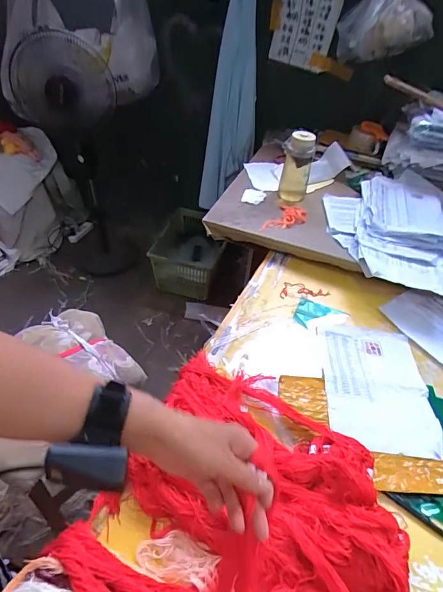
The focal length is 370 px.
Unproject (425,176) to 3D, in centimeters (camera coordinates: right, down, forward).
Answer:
(64.7, -37.8, 116.3)

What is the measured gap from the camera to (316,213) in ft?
3.463

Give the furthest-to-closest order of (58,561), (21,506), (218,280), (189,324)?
(218,280) → (189,324) → (21,506) → (58,561)

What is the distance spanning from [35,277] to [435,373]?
1638mm

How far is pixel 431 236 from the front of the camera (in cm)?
96.6

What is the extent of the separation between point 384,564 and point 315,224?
0.763 metres

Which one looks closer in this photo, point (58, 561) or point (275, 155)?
point (58, 561)

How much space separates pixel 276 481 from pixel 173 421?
13.8 centimetres

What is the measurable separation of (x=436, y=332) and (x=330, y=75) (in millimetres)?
1059

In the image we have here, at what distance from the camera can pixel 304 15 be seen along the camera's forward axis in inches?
53.01

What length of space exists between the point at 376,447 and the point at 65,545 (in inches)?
19.40

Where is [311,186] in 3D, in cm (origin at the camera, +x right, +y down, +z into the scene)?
(29.2, -35.2, 118.7)

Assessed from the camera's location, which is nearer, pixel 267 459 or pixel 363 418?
pixel 267 459

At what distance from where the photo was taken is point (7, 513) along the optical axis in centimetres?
105.5

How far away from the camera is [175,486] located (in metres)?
0.515

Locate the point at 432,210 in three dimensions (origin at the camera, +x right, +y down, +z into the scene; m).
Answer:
(0.611, -0.249, 1.062)

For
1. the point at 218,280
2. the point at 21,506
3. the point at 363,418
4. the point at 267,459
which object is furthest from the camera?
the point at 218,280

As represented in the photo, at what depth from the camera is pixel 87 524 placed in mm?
505

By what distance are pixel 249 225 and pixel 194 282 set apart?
637mm

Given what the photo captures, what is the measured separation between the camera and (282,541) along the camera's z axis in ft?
1.564

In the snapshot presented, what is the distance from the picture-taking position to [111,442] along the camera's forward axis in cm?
33.3

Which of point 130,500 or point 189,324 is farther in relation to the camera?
point 189,324

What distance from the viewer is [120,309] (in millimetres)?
1601
